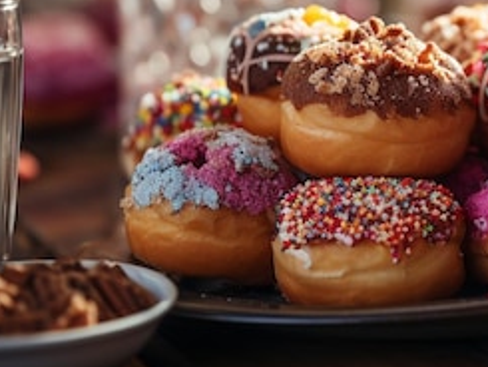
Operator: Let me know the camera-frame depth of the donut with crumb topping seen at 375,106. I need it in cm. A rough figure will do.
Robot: around 75cm
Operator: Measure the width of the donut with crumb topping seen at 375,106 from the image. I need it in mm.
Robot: around 73mm
